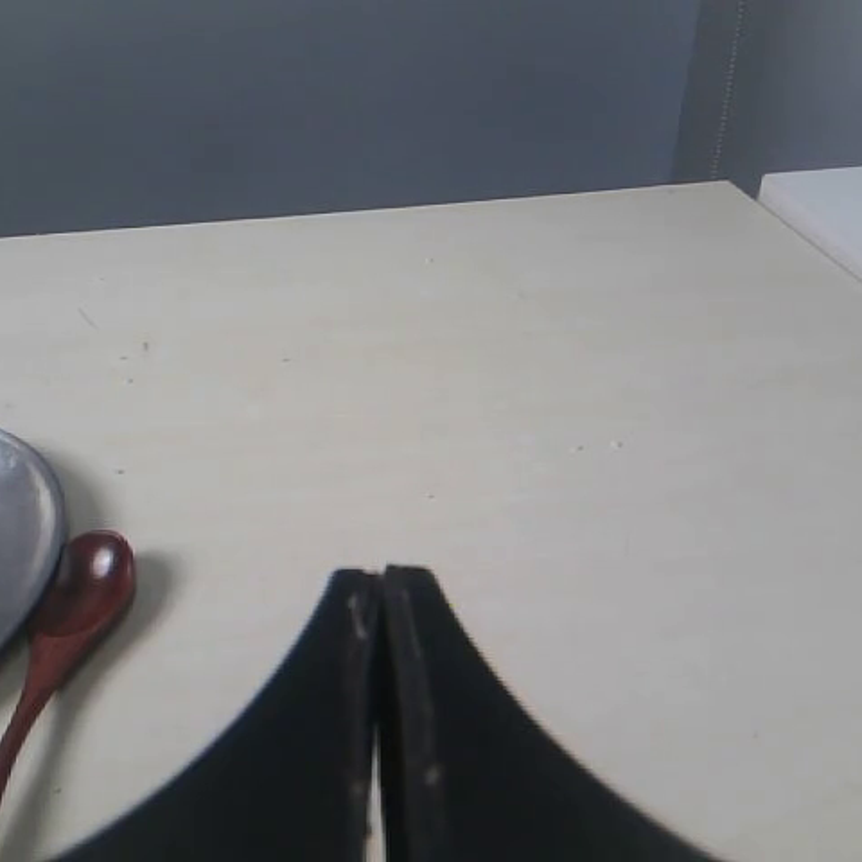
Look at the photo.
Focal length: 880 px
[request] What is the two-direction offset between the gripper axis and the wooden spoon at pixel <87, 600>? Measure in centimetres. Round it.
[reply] Left by 11cm / down by 12cm.
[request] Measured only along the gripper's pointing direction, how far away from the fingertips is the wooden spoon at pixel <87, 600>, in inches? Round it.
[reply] 7in.
